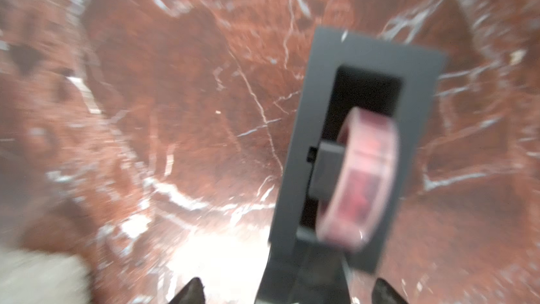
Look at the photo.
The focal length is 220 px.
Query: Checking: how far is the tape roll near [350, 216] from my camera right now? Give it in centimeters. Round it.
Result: ~7 centimeters
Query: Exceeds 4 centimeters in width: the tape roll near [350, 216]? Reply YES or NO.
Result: NO
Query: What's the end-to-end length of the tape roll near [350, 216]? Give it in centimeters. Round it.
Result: ~4 centimeters
